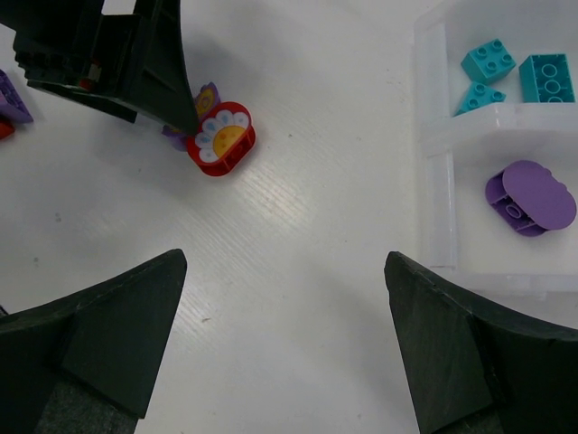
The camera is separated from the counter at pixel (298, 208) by 31.6 cm.
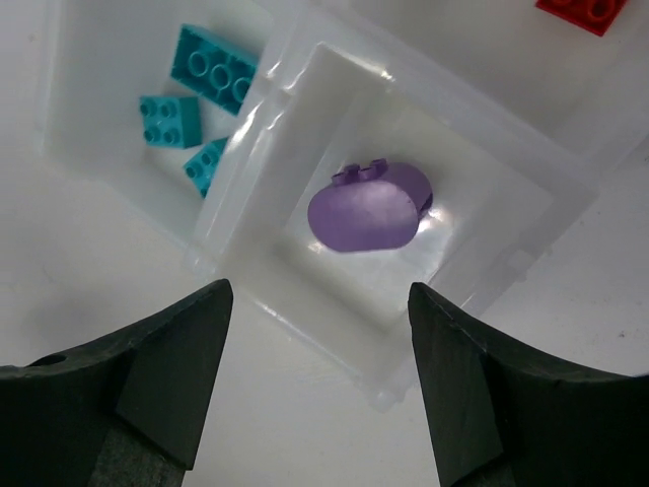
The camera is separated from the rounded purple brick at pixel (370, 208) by 20.8 cm.
